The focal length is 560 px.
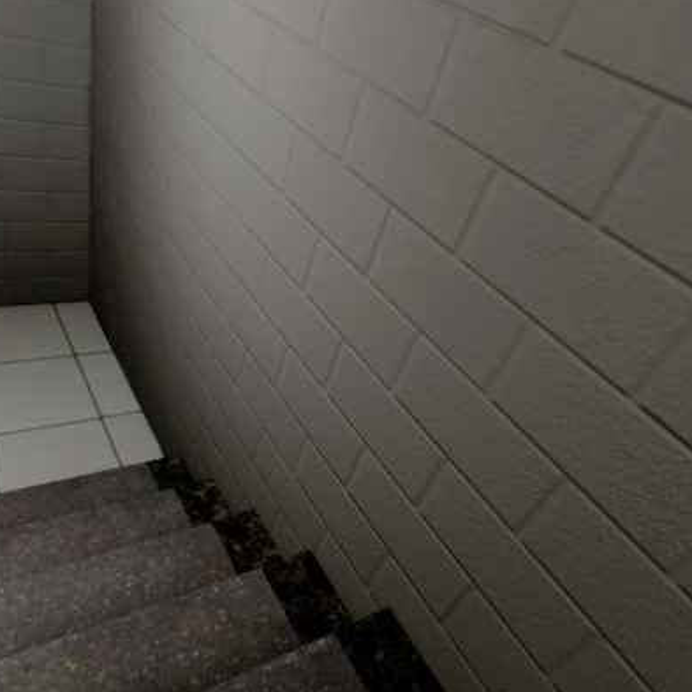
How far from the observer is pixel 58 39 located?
260 centimetres

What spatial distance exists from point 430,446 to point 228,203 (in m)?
1.04

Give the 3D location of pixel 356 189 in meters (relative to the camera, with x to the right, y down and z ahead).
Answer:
(0.02, -0.33, 1.28)

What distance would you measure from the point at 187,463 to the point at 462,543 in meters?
1.55

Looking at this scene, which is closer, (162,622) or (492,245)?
(492,245)

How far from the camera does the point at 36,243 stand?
3.03 metres

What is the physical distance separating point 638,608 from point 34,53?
302cm

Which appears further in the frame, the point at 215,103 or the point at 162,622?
the point at 215,103

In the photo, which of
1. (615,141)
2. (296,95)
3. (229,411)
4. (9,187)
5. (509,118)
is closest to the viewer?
(615,141)

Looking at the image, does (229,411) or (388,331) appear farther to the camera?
(229,411)

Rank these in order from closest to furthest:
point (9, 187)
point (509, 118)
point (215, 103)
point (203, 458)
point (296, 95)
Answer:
point (509, 118), point (296, 95), point (215, 103), point (203, 458), point (9, 187)

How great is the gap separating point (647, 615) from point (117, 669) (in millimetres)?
1078

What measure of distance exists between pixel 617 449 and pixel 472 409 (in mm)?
274

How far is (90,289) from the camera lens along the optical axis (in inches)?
131

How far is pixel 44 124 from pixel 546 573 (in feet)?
9.54

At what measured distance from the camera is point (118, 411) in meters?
2.75

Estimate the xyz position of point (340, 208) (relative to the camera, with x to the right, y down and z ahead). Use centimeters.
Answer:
(-2, -30, 133)

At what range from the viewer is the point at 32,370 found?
2.79 m

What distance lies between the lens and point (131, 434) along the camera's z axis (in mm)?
2650

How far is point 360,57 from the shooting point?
1236 mm

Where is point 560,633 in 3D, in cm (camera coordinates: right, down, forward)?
(37, 50, 95)

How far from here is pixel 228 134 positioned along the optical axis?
1.73 metres

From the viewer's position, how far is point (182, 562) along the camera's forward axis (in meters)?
1.62
